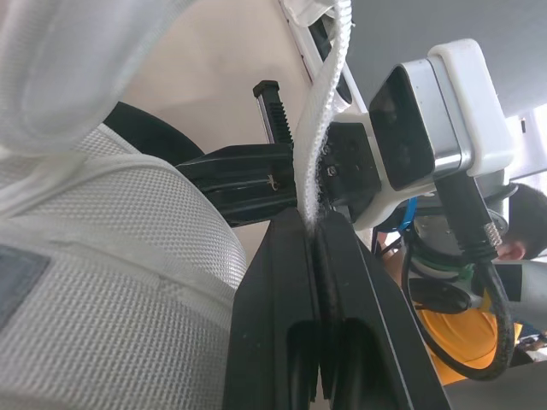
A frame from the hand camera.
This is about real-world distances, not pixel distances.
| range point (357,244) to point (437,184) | 59mm |
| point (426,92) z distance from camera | 104mm |
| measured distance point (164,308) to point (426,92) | 96mm |
